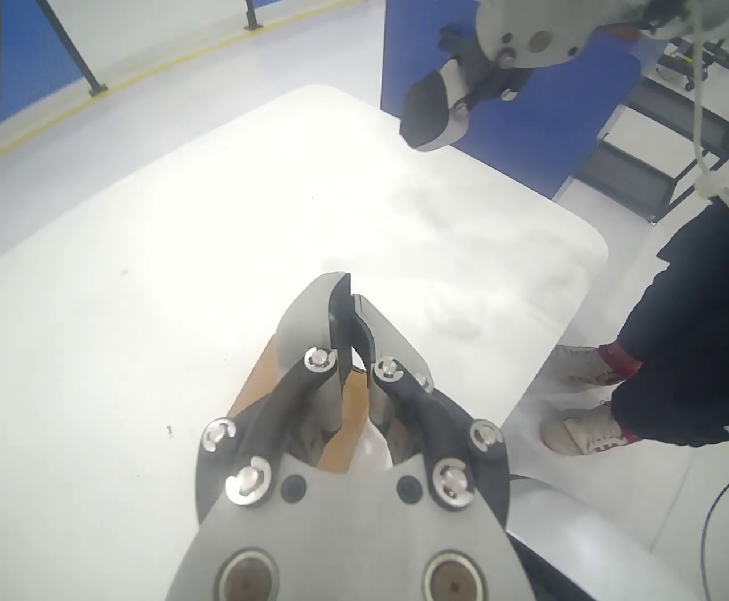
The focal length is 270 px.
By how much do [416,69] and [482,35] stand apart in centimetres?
41.0

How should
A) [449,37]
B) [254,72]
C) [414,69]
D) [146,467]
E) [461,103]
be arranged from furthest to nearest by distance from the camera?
[254,72] > [414,69] > [449,37] > [146,467] > [461,103]

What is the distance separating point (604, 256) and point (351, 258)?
1.036ft

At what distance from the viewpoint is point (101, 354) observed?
0.279 meters

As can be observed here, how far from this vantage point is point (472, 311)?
0.964 feet

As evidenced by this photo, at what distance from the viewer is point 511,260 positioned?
0.323 meters

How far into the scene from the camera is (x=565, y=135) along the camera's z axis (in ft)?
1.209

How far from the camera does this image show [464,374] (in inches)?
10.36

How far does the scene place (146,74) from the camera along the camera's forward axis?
203.5 cm

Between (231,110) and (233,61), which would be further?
(233,61)

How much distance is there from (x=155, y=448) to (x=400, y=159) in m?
0.465

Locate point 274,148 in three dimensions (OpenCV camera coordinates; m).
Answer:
(-0.129, -0.245, 0.432)

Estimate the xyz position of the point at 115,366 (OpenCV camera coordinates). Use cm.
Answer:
(-24.8, 6.9, 27.2)

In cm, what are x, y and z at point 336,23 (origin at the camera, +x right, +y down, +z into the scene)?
(-16.7, -255.6, 236.7)

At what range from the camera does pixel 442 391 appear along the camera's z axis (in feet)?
0.842

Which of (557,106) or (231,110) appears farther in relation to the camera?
(231,110)

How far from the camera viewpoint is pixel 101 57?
72.10 inches

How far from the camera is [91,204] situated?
0.383m

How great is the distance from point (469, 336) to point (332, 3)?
3914mm

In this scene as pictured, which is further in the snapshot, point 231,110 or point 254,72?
point 254,72

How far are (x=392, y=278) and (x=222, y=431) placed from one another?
265 millimetres

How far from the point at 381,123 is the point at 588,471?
1.115m

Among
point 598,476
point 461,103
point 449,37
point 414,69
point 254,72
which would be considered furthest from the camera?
point 254,72
